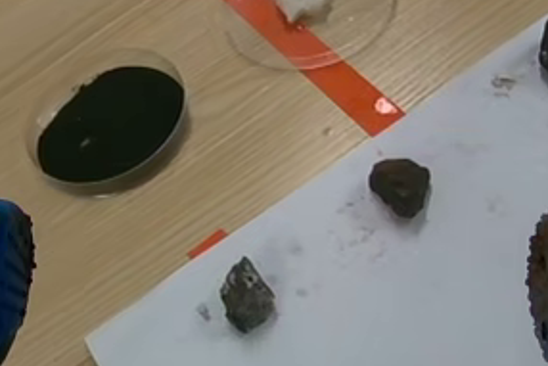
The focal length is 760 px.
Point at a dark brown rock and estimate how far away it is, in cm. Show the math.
Position in the image: (395, 181)
Endpoints: (372, 171), (425, 198)
Size in pixels = sqrt((425 - 372)^2 + (198 - 171)^2) = 59 px
Actual size: about 2.5 cm
Depth = focal length * actual size / size in pixels = 760 * 2.5 / 59 = 32.2 cm
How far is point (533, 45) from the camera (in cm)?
35.6
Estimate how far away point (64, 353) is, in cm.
33.6
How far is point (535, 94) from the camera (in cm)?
34.1
